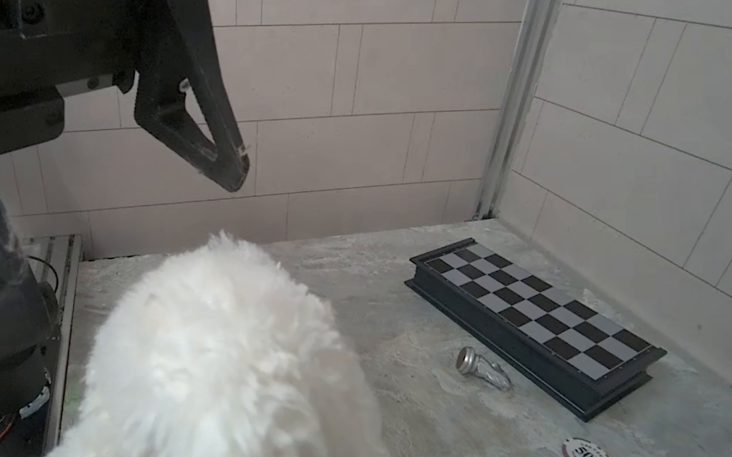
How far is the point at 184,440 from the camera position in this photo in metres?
0.07

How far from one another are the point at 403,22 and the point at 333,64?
0.12m

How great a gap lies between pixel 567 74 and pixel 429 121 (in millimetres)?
199

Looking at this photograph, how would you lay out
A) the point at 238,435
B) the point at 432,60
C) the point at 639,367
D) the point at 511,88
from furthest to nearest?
1. the point at 511,88
2. the point at 432,60
3. the point at 639,367
4. the point at 238,435

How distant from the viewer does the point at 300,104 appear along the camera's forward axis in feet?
2.46

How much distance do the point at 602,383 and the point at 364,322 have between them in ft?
0.79

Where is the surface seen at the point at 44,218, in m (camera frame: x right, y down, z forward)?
(-0.492, -0.012, 0.632)

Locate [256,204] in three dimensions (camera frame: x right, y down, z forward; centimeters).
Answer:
(-18.6, -3.5, 78.7)

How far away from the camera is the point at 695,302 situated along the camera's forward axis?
72.0cm

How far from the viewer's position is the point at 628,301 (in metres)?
0.79

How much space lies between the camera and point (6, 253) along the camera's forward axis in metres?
0.10

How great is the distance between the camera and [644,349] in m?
0.63

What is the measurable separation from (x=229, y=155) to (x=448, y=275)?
549 mm

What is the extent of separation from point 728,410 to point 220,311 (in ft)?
2.27

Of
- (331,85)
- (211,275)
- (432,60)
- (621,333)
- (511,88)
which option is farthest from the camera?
(511,88)

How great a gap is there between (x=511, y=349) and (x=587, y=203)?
0.30m

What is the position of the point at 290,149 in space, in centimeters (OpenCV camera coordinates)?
(-12.7, -11.9, 77.3)

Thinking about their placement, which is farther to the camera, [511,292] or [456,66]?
[456,66]

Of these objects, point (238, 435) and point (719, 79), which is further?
point (719, 79)

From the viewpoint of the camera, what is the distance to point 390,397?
0.54 meters

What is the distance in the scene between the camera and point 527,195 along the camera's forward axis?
3.001 feet

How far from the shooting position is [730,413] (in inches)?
24.91
